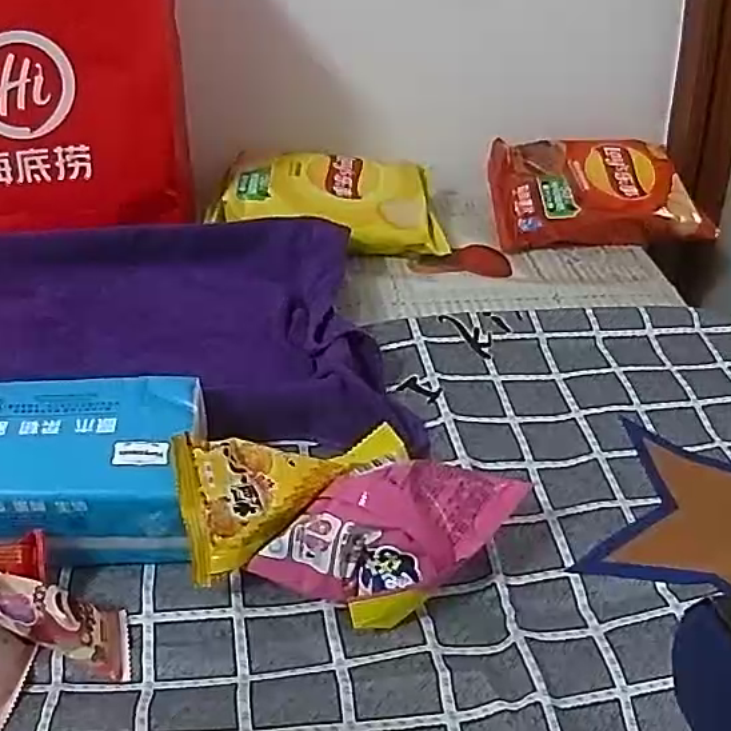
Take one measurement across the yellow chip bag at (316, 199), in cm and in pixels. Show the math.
Real size ≈ 16.9 cm
Edge pixels: (223, 188), (434, 214)
Size in pixels = √((434 - 223)² + (214 - 188)²) = 213 px
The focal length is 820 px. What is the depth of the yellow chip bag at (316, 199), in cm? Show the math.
Distance from the camera = focal length · real size / size in pixels = 820 · 16.9 / 213 = 65.1 cm
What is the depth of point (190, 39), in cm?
65.1
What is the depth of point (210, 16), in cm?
64.1
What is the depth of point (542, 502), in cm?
43.0
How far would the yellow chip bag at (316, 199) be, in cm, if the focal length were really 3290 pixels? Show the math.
Distance from the camera = focal length · real size / size in pixels = 3290 · 16.9 / 213 = 261.0 cm
